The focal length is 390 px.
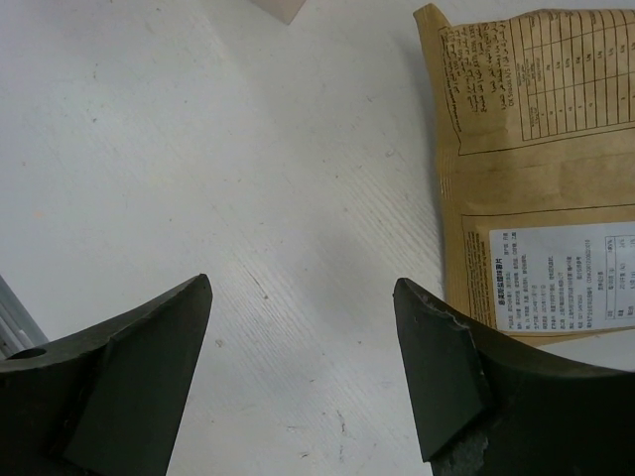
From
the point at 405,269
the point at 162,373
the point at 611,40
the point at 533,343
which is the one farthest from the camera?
the point at 405,269

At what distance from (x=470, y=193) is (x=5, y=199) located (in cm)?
33.5

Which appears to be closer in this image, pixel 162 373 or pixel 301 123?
pixel 162 373

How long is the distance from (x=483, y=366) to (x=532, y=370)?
10 mm

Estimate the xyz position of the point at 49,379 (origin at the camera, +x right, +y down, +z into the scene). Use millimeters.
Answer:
(-43, 22, 61)

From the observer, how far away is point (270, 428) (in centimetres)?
27.6

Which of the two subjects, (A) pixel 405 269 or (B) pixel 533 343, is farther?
(A) pixel 405 269

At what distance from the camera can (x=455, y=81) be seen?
213mm

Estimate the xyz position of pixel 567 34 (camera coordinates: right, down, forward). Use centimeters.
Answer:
(11.9, -10.0, 18.4)

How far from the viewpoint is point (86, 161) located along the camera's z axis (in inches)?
11.34

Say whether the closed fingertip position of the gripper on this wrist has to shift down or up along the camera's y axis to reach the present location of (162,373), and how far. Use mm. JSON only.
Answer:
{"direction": "down", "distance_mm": 19}

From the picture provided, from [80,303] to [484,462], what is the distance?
11.82 inches

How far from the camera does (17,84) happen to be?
0.961 ft

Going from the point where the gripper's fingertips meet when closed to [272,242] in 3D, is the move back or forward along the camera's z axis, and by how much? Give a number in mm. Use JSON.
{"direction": "forward", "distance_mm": 126}

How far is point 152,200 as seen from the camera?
0.283 m

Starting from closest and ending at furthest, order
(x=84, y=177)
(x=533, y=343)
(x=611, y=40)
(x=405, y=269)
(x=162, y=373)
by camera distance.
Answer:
(x=162, y=373), (x=611, y=40), (x=533, y=343), (x=405, y=269), (x=84, y=177)

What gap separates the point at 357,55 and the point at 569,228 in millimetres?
174

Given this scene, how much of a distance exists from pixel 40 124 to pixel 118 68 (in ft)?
0.244

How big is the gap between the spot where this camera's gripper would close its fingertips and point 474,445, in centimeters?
8.6

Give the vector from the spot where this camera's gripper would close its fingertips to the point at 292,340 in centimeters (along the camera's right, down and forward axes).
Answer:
(-1.2, 5.2, 12.5)

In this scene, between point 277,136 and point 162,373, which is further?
point 277,136

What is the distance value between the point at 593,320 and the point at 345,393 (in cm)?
15.7

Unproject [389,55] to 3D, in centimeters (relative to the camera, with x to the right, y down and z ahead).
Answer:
(4.9, -13.0, 26.6)

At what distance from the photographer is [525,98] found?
0.194 metres

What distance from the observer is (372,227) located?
10.56 inches

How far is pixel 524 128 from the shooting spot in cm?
19.8

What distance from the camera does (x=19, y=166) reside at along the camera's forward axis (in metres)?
0.293
